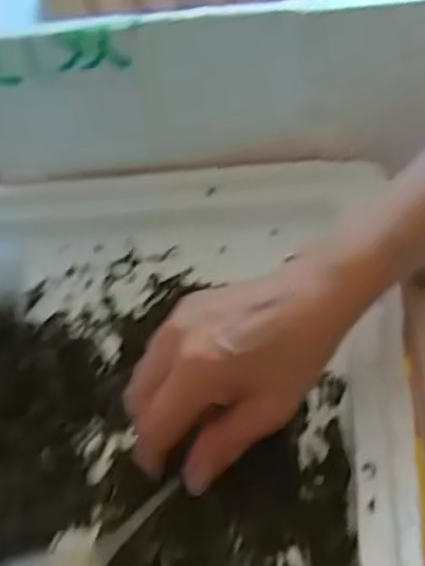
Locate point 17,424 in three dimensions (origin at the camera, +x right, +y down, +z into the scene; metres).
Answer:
(-0.109, 0.079, 0.415)

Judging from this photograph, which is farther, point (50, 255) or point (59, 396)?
point (50, 255)

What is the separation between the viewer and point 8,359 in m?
0.422

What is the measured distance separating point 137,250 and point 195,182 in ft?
0.206

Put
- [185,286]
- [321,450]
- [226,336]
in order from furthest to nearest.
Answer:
[185,286], [321,450], [226,336]

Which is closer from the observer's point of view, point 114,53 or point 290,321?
point 290,321

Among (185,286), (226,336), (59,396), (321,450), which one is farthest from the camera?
(185,286)

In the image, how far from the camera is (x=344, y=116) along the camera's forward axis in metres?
0.523

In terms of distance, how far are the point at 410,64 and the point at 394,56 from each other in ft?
0.044

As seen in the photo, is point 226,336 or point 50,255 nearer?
point 226,336

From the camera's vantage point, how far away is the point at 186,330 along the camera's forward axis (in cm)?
34.1

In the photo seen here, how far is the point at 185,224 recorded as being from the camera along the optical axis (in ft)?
1.670

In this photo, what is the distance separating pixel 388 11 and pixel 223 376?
10.08 inches

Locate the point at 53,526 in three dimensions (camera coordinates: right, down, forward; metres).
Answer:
(-0.081, 0.125, 0.381)

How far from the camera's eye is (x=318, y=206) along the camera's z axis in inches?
19.80

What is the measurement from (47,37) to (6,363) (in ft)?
0.674

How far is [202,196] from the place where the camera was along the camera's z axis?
1.675ft

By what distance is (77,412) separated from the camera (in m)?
0.431

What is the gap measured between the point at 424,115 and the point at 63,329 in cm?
29.6

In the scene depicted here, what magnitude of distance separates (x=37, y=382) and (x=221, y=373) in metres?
0.144

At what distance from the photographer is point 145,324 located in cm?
47.2

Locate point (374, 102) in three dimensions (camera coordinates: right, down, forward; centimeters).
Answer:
(11.7, -13.0, 51.1)

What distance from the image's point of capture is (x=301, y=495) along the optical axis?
374 millimetres
